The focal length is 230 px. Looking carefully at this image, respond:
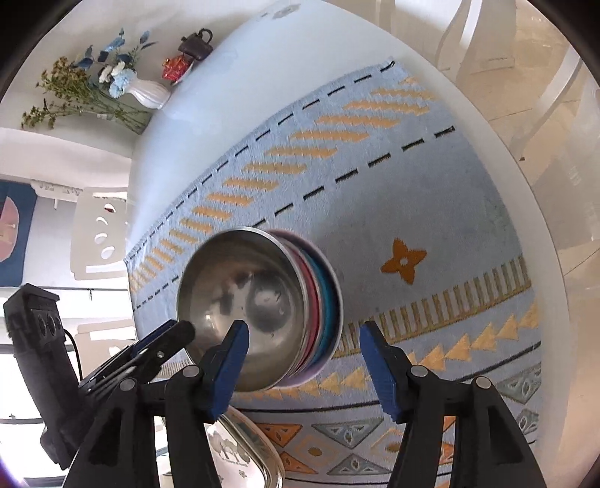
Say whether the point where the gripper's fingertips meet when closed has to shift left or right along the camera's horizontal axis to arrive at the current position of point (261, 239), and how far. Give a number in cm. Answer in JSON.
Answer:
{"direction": "left", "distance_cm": 2.8}

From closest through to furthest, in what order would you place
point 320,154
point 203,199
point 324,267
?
point 324,267, point 320,154, point 203,199

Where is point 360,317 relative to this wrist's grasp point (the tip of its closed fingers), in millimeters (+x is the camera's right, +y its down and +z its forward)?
(53, 15, 78)

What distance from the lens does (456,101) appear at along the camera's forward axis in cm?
16.3

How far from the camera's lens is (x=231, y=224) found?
0.29 m

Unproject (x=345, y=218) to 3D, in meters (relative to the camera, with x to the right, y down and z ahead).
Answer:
(0.042, -0.043, 0.220)

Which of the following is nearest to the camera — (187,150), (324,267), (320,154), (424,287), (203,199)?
(324,267)

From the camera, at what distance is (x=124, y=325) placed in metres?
0.53

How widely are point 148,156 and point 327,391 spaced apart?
70.2cm

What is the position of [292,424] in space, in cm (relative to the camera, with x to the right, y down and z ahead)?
(-1.2, 19.7, 23.0)

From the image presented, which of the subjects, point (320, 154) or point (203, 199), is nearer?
point (320, 154)

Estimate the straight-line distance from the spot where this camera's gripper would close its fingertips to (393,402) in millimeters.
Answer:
73

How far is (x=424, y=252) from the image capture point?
0.602 ft

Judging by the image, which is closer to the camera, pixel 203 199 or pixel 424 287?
pixel 424 287

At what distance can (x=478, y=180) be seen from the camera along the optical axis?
6.22 inches

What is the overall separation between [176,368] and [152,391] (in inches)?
14.44

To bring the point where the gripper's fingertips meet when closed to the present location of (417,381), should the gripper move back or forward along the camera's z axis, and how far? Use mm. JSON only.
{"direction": "back", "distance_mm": 62}

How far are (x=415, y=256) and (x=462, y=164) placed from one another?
105 mm

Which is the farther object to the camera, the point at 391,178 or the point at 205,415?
the point at 391,178

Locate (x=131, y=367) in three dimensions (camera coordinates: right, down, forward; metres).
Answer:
(-0.110, 0.067, 0.106)

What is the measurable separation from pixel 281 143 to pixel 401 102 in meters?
0.16

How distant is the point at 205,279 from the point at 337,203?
0.14 m

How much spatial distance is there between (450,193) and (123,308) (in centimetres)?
81.4

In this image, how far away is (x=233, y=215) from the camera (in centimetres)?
29.3

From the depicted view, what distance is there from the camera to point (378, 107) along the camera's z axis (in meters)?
0.21

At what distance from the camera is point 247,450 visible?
0.667 ft

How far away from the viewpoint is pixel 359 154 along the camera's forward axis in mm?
217
